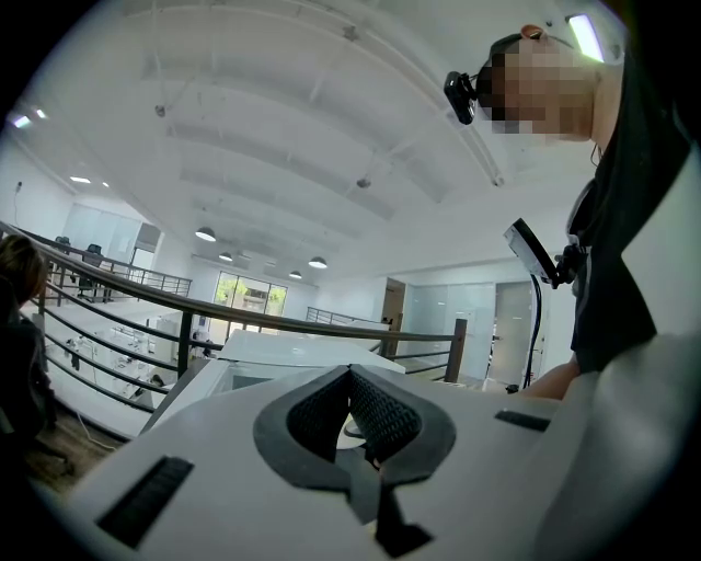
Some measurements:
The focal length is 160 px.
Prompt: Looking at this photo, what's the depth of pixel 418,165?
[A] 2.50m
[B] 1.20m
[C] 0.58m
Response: A

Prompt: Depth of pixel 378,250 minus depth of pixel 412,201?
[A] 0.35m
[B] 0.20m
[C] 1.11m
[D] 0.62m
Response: C

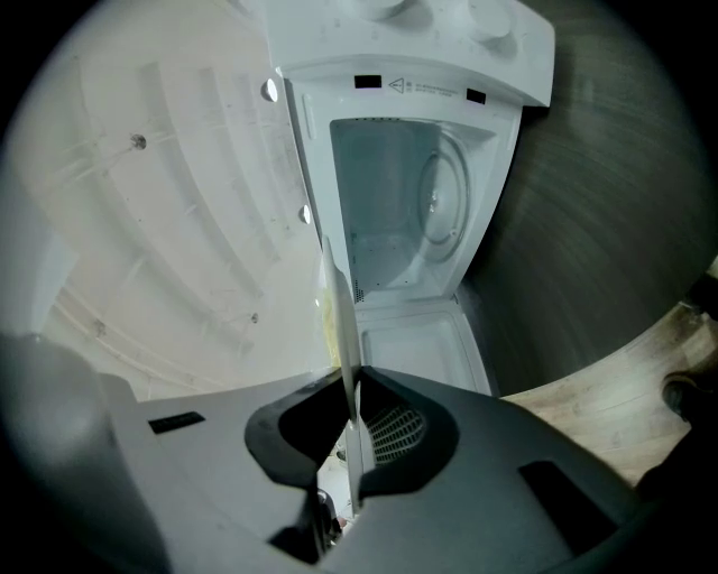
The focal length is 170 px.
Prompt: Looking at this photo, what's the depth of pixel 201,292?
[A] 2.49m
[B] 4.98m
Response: A

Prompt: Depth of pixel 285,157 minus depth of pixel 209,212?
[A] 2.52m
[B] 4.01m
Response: A

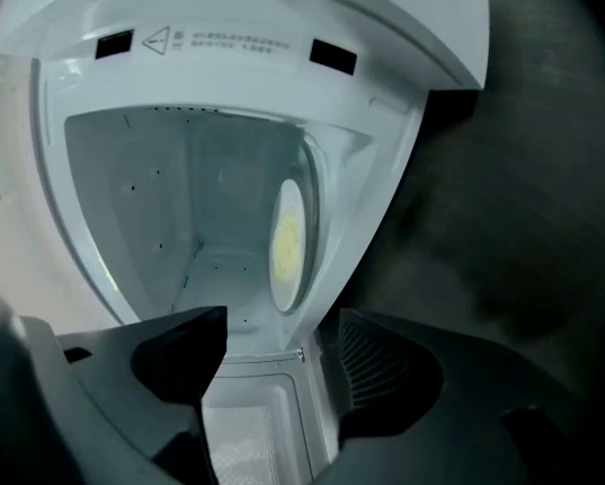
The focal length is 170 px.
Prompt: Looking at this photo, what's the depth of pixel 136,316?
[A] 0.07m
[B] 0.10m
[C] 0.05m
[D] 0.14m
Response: D

